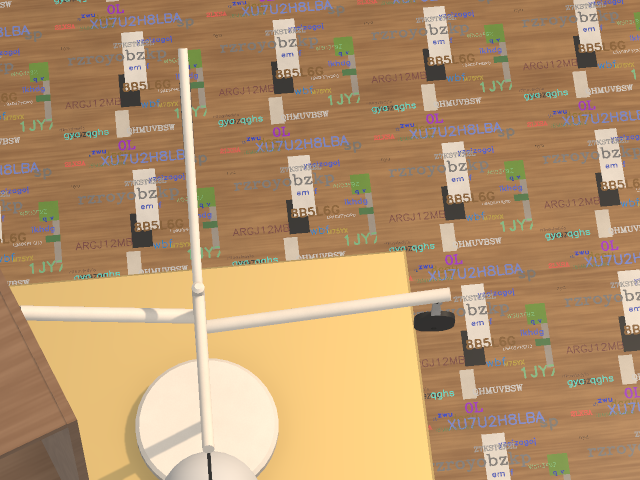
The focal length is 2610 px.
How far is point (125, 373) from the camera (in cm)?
195.2
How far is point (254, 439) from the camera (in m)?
1.92
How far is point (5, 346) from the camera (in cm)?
147.6
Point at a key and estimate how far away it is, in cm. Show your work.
Location: (434, 319)
Endpoints: (414, 318), (454, 315)
Span in pixels = sqrt((454 - 414)^2 + (318 - 315)^2) = 40 px
Real span ≈ 2.7 cm
Depth = focal length * real span / span in pixels = 2610 * 2.7 / 40 = 176.2 cm
